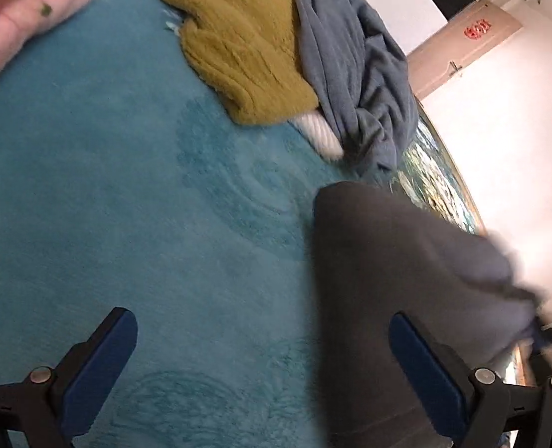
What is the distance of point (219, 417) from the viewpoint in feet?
0.44

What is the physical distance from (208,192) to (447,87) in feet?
10.87

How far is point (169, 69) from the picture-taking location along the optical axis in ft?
0.82

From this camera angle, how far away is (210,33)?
280 millimetres

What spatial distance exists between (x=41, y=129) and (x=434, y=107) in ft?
10.86

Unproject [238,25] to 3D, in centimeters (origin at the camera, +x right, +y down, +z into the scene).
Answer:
(-4.1, -22.8, 29.6)

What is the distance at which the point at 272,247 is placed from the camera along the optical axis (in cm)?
22.2

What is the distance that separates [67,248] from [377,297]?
192mm

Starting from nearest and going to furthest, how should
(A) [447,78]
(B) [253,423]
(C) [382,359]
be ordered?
(B) [253,423], (C) [382,359], (A) [447,78]

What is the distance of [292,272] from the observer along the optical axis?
0.733ft

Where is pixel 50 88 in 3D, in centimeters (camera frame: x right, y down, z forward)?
(-15.4, -9.3, 15.3)

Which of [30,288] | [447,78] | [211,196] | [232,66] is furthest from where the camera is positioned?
[447,78]

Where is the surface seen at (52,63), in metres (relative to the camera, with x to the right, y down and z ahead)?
(-0.167, -0.121, 0.161)

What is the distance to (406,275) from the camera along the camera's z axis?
0.20 meters

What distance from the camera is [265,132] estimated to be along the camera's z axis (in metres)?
0.29

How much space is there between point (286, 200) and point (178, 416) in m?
0.19

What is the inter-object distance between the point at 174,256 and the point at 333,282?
0.379 feet

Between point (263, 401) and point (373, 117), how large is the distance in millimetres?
311

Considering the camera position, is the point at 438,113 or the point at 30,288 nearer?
the point at 30,288

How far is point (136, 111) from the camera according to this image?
0.20 metres

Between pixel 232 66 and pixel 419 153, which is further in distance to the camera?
pixel 419 153

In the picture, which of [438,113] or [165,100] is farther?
[438,113]

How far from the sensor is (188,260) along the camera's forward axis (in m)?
0.17
